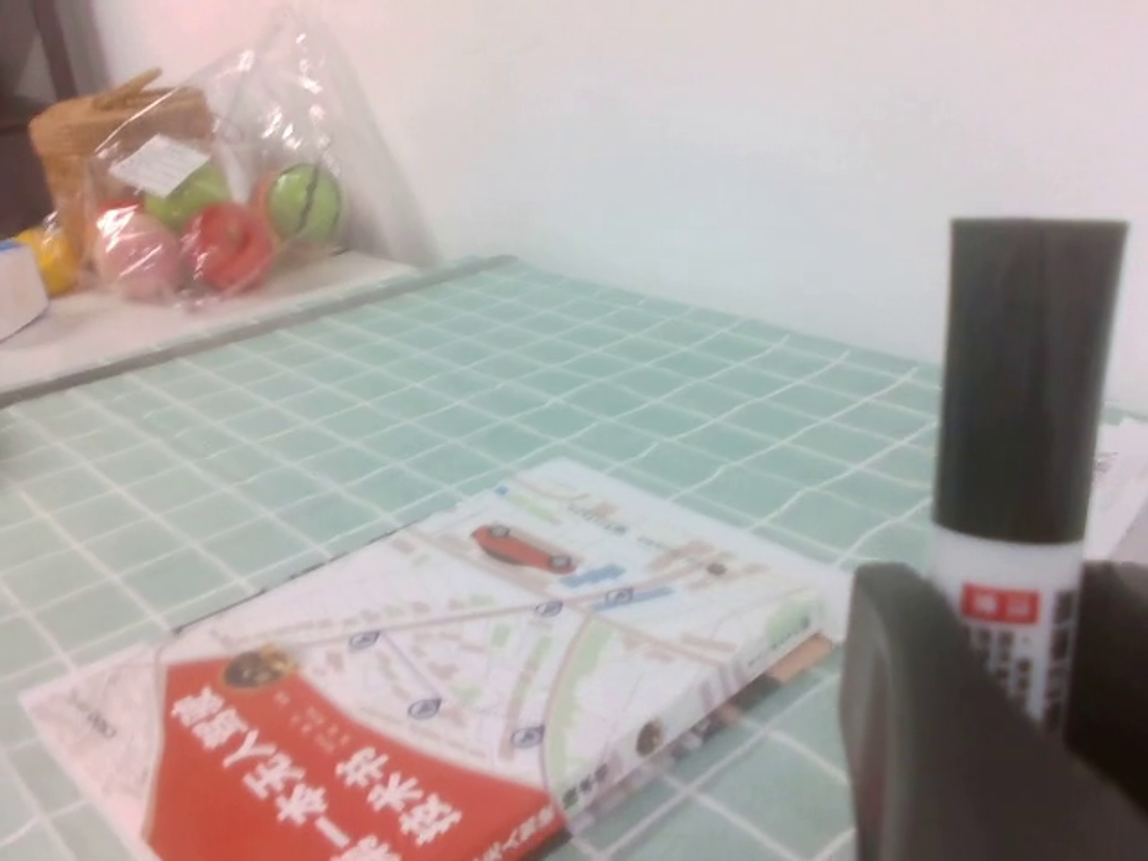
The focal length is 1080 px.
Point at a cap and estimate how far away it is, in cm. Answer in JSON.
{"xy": [1030, 282], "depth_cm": 10.0}
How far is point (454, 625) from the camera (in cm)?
42.2
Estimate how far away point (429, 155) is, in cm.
99.2
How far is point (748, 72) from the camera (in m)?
0.72
